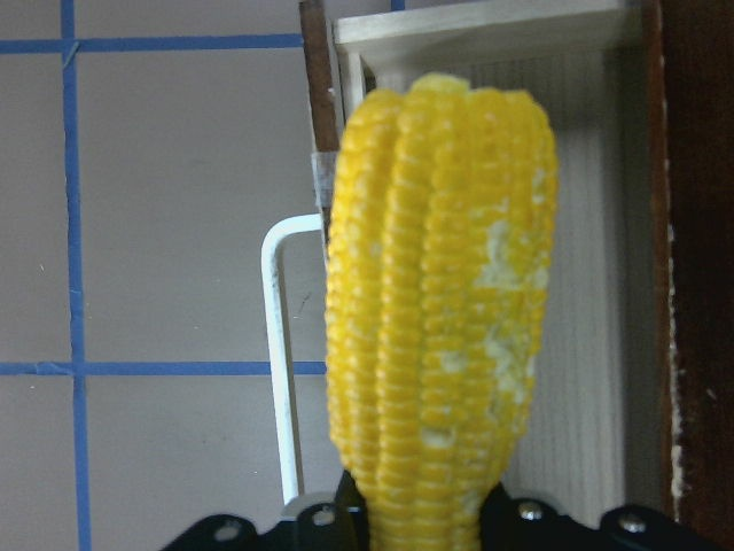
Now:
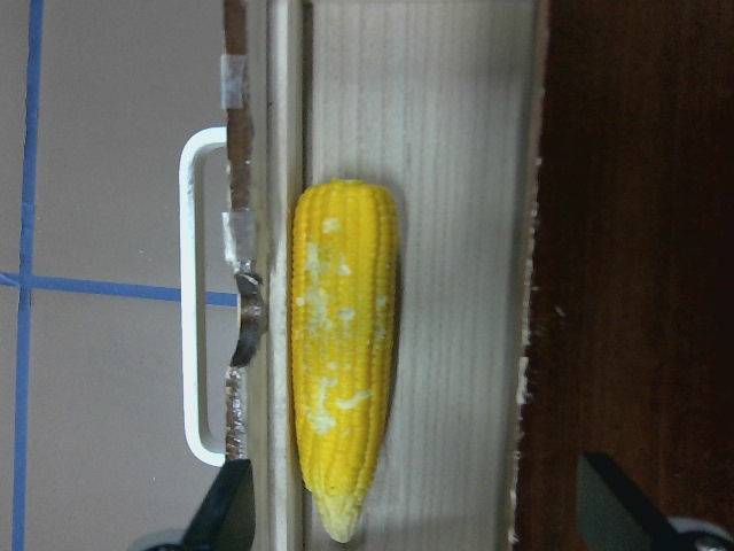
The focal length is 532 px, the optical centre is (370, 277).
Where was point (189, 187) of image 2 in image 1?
[273, 280]
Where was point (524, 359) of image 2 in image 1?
[677, 449]
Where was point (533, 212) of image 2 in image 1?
[673, 291]
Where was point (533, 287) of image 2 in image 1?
[680, 370]
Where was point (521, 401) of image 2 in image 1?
[677, 493]
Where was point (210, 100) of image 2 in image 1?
[254, 167]
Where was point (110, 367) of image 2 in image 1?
[173, 451]
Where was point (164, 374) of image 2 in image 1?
[229, 452]
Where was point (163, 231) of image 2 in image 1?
[217, 305]
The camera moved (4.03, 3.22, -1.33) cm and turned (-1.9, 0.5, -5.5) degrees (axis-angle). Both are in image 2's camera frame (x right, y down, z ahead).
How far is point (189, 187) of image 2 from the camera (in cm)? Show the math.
In image 1: (273, 280)
Lens distortion: small
With the camera's turn undone = (273, 280) rotated by (1.9, -0.5, 5.5) degrees = (269, 253)
Shift in x = 269 - 189 = 80 px
Pixels from centre = 269 - 370 = -101 px
Depth = (focal length · move right - pixels from centre · move ahead) / shift = (532 · 4.03 - (-101) · (-1.33)) / 80 = (2143.96 - 134.33) / 80 = 2009.63 / 80 = 25.1 cm
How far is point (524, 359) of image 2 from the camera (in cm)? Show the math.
In image 1: (677, 449)
Lens distortion: small
With the camera's turn undone = (677, 449) rotated by (1.9, -0.5, 5.5) degrees = (651, 457)
Shift in x = 651 - 524 = 127 px
Pixels from centre = 651 - 370 = 281 px
Depth = (focal length · move right - pixels from centre · move ahead) / shift = (532 · 4.03 - 281 · (-1.33)) / 127 = (2143.96 - (-373.73)) / 127 = 2517.69 / 127 = 19.8 cm
